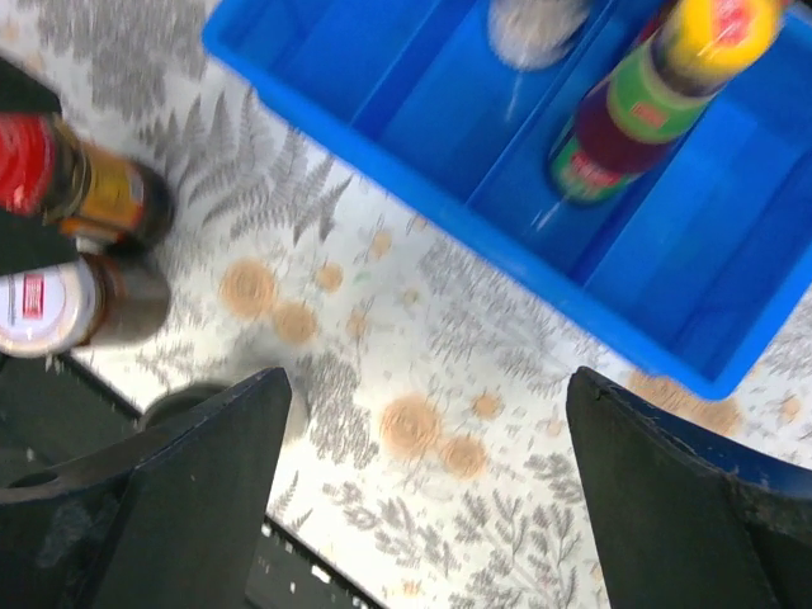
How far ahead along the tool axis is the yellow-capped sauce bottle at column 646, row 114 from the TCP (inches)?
5.0 in along the approach axis.
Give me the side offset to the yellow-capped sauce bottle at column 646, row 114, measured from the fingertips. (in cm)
Around 9.2 cm right.
